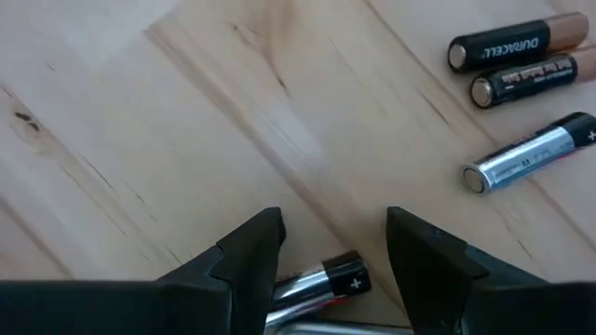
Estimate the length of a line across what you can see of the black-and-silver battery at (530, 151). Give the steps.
Actual span ≈ 1.1 cm
Edge pixels: (524, 138), (538, 167)
Span in the image = sqrt((538 - 524)^2 + (167 - 138)^2) = 32 px
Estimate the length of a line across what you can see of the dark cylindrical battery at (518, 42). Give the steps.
Actual span ≈ 1.3 cm
Edge pixels: (515, 25), (522, 60)
Span in the image = sqrt((522 - 515)^2 + (60 - 25)^2) = 36 px
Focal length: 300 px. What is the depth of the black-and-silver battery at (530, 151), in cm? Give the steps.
Depth = focal length * actual span / span in the image = 300 * 1.1 / 32 = 10.3 cm
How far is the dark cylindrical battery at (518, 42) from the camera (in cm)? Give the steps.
Depth = focal length * actual span / span in the image = 300 * 1.3 / 36 = 10.8 cm
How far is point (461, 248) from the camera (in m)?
0.071
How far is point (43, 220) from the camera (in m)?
0.102
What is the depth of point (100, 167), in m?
0.105
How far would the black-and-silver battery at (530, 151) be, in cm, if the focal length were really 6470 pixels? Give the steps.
Depth = focal length * actual span / span in the image = 6470 * 1.1 / 32 = 222.4 cm
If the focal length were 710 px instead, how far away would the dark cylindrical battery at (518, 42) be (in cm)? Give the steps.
Depth = focal length * actual span / span in the image = 710 * 1.3 / 36 = 25.6 cm
